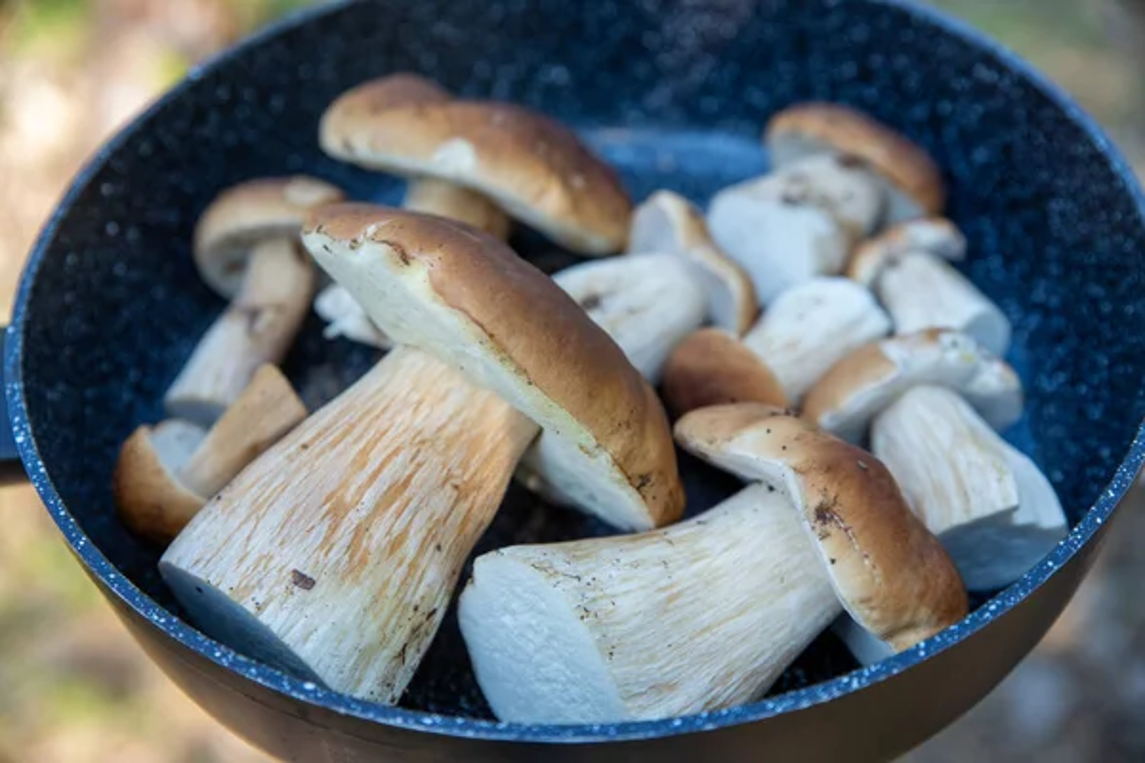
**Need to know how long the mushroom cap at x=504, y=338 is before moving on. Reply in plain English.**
close to 93 mm

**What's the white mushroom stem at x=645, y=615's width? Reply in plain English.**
It measures about 38 mm.

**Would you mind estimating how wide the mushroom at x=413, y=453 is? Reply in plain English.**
98 mm or so.

